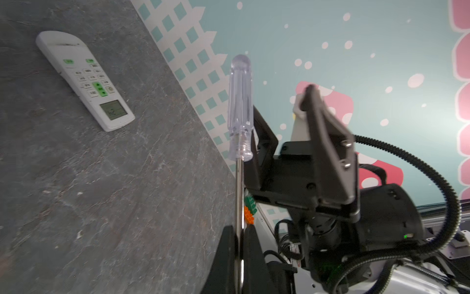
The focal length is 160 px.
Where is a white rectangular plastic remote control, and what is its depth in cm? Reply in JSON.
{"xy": [67, 53], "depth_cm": 24.1}
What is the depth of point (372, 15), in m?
0.372
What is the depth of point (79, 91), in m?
0.242
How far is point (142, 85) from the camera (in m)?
0.365
